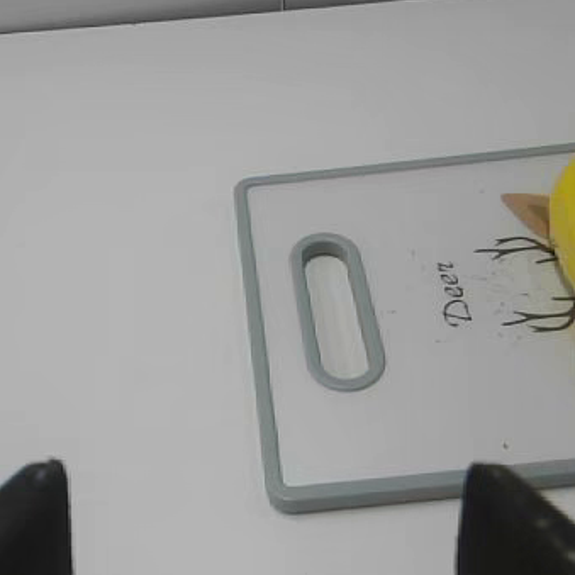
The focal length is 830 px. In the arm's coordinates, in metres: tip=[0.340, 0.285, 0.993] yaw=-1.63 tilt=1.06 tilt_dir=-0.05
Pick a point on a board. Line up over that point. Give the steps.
Board: at (379, 429)
Where the gripper would land: below the picture
Error right in the picture ≈ 0.057 m
Error up in the picture ≈ 0.161 m
Picture right, in the arm's axes = (cos(yaw), sin(yaw)) = (cos(-1.63), sin(-1.63)) = (-0.059, -0.998)
Picture up, in the arm's axes = (-sin(yaw), cos(yaw)) = (0.998, -0.059)
Move = error right · picture right + error up · picture up = 0.057 · (-0.059, -0.998) + 0.161 · (0.998, -0.059) = (0.157, -0.066) m
New position = tip + move = (0.340, 0.285) + (0.157, -0.066) = (0.497, 0.219) m
Distance to move = √(0.157² + (-0.066)²) = 0.170 m
Already lined up (within 0.02 m)? 0.170 ≥ 0.02, so no
